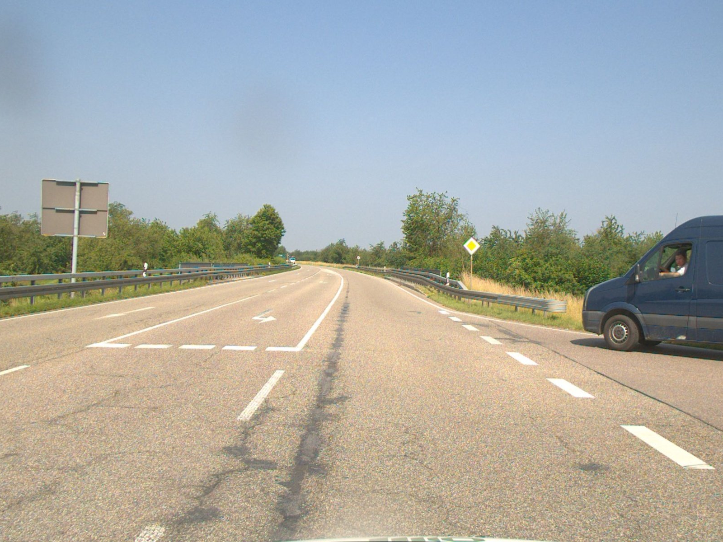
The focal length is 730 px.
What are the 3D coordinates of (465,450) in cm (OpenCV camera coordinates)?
(84, 138, 586)

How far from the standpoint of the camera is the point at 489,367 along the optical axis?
10.3 meters

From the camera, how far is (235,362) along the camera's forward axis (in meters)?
10.3

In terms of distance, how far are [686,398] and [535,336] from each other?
21.9 ft

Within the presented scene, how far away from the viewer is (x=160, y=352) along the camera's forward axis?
1109cm

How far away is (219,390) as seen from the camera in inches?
322

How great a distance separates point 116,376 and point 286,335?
5006 mm

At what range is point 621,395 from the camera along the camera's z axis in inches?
328

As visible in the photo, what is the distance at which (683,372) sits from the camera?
10211mm

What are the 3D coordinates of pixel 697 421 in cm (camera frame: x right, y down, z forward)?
(332, 142, 712)

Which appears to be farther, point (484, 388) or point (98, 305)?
point (98, 305)

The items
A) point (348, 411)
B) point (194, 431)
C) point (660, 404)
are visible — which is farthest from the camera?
point (660, 404)

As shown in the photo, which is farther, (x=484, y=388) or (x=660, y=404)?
(x=484, y=388)

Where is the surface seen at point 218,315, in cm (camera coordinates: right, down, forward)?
(-349, 104, 1800)

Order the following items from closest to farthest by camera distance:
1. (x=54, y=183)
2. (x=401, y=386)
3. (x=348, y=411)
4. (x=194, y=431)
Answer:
(x=194, y=431), (x=348, y=411), (x=401, y=386), (x=54, y=183)

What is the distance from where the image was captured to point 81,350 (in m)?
11.2

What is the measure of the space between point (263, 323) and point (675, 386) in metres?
9.33

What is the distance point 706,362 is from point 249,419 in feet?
26.9

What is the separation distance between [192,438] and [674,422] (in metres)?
4.53

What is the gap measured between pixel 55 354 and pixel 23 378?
2.10 metres

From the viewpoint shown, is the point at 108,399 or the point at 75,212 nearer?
the point at 108,399

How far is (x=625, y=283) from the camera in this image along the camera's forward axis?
14117mm

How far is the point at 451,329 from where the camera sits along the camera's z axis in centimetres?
1566
